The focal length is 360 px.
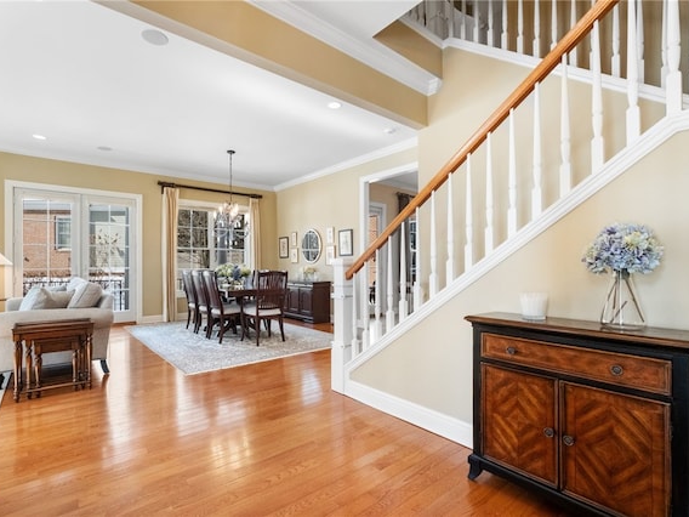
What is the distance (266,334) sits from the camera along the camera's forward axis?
5479mm

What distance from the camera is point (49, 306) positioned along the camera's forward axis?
343 centimetres

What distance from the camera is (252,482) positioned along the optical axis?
1872 millimetres

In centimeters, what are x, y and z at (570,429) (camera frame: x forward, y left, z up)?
(159, -98, -74)

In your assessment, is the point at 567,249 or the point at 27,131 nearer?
the point at 567,249

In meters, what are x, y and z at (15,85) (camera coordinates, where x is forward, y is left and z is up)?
(3.56, 3.37, 1.77)

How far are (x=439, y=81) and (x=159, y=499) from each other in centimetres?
392

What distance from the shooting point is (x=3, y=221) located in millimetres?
5384

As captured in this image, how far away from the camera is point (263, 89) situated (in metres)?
3.75

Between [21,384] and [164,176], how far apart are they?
4794 mm

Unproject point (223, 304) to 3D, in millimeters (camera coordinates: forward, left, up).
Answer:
(5207, 1779, -669)

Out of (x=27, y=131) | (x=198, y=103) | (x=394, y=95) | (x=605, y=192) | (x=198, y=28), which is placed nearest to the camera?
(x=605, y=192)

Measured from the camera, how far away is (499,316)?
1970 millimetres

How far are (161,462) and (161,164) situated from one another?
19.0 ft

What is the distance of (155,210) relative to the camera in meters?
6.83

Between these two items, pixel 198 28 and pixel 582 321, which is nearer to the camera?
pixel 582 321

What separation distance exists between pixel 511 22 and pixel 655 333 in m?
3.37

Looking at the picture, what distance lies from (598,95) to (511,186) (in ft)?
1.86

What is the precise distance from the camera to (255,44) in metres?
2.47

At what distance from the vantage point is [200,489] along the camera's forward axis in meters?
1.80

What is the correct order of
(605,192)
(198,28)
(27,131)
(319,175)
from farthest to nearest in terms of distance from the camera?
1. (319,175)
2. (27,131)
3. (198,28)
4. (605,192)

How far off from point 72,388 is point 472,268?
3.59 metres
